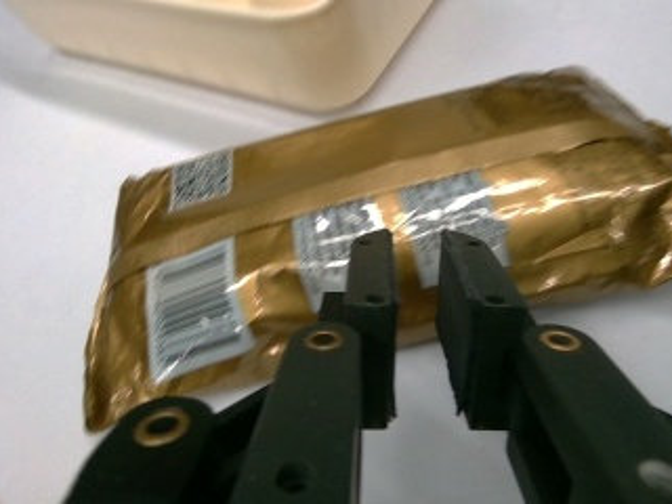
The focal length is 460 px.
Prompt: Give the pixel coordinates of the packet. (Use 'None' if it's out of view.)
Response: (561,179)

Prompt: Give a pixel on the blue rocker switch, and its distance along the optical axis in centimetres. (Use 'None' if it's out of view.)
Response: None

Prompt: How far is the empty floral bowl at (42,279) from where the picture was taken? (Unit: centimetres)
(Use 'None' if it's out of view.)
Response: None

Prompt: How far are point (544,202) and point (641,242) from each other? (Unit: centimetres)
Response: A straight line from point (544,202) to point (641,242) would be 2.8 cm long.

